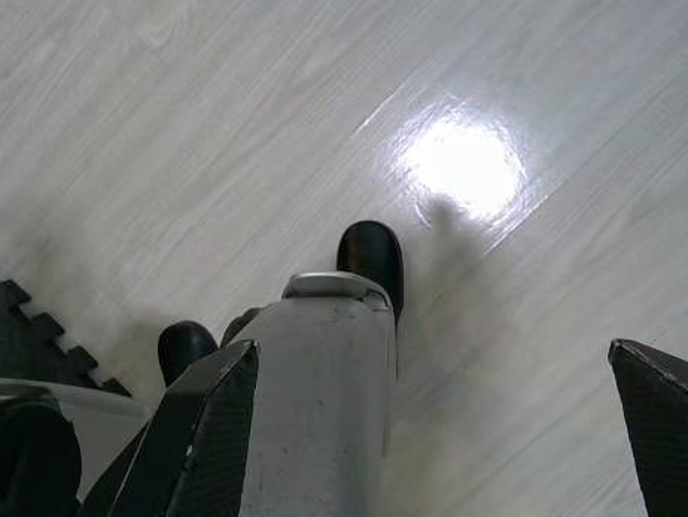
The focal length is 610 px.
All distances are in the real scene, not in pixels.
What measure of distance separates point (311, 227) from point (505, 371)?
254 millimetres

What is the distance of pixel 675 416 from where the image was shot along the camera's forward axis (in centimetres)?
8.4

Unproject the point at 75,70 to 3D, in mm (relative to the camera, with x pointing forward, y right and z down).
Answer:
(668, -284, -198)

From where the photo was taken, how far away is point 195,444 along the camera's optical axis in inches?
3.10

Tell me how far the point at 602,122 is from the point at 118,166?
0.504 m

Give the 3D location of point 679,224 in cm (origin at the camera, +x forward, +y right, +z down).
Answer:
(57.8, 33.3, -3.4)

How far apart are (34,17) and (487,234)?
0.527 meters

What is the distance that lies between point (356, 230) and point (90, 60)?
0.335 m

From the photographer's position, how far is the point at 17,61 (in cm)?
67.7

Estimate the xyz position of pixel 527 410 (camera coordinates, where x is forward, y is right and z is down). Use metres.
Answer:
(0.617, 0.194, 0.160)

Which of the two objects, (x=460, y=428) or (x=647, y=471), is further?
(x=460, y=428)

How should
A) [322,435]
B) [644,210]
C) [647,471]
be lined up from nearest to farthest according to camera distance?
1. [647,471]
2. [322,435]
3. [644,210]

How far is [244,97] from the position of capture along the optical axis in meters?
0.641

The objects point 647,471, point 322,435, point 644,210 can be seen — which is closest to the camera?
point 647,471

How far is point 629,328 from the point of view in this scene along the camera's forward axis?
23.38 inches

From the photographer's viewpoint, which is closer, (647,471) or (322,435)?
(647,471)

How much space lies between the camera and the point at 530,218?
1.979 feet

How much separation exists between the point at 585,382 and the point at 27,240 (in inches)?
24.63

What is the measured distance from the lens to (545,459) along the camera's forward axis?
0.622 m

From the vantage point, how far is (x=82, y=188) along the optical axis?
0.679 meters

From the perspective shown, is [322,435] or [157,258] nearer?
[322,435]

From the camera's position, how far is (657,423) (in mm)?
90

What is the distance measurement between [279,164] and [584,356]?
0.375 m
